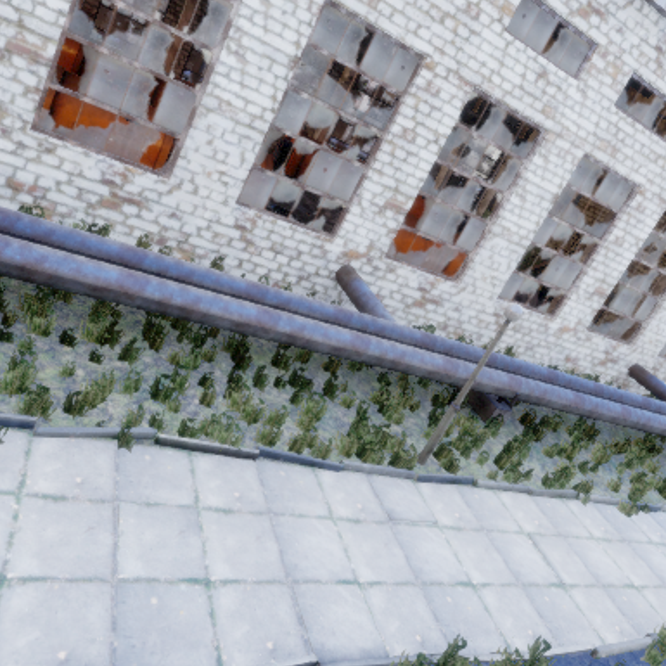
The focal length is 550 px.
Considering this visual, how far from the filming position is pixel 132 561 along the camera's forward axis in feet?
20.7

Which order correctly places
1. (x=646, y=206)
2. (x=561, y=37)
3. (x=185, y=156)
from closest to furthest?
(x=185, y=156) < (x=646, y=206) < (x=561, y=37)

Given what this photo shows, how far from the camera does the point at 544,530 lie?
34.9 ft

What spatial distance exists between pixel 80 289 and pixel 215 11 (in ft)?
80.7

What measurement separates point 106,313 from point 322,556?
5.50 m

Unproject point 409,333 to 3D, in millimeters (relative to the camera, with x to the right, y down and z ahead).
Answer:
(1741, -74, 12671)

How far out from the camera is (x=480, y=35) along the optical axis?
12710 mm

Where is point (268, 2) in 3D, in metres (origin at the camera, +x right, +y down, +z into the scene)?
(-1.36, -7.03, 10.92)

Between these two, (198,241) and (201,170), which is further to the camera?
(198,241)

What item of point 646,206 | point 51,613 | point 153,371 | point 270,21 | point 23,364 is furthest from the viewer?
point 646,206

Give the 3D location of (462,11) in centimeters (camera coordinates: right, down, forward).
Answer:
(311, -772, 1225)

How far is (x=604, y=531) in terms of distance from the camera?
459 inches

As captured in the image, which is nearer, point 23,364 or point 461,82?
point 23,364

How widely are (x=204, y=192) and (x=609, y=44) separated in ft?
37.8

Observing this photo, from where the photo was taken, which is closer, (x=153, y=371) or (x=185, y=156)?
(x=153, y=371)

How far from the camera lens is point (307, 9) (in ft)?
36.8

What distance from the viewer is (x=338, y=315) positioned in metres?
11.7

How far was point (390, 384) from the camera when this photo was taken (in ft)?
38.6

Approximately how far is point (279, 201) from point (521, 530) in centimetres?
1556

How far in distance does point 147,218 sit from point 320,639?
9.52 m

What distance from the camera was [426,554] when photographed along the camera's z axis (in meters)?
8.58

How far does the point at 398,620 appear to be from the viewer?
732cm

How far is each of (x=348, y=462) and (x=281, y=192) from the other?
53.3 feet
